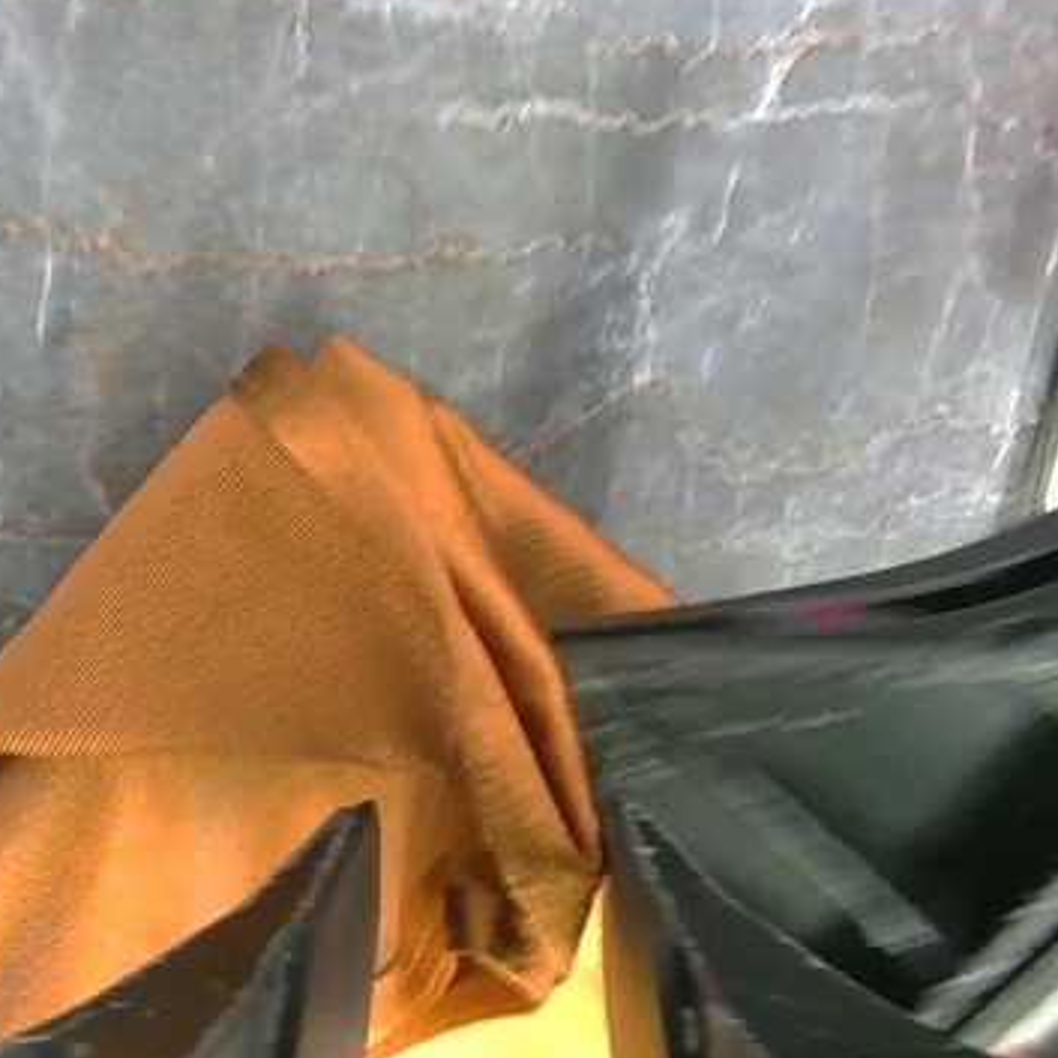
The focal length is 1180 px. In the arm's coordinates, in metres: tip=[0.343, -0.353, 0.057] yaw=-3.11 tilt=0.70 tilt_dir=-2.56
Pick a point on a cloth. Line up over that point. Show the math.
Cloth: pixel (298, 630)
Spot straight below the gripper: (454, 807)
Error right in the image ≈ -0.013 m
Error up in the image ≈ 0.023 m
Image right, in the arm's axes = (cos(yaw), sin(yaw)) = (cos(-3.11), sin(-3.11)) = (-1.000, -0.032)
Image up, in the arm's axes = (-sin(yaw), cos(yaw)) = (0.032, -1.000)
Move = error right × image right + error up × image up = -0.013 × (-1.000, -0.032) + 0.023 × (0.032, -1.000) = (0.014, -0.023) m
New position = tip + move = (0.343, -0.353) + (0.014, -0.023) = (0.357, -0.376) m
Distance to move = √(0.014² + (-0.023)²) = 0.027 m
Lined up already (within 0.02 m)? 0.027 ≥ 0.02, so no
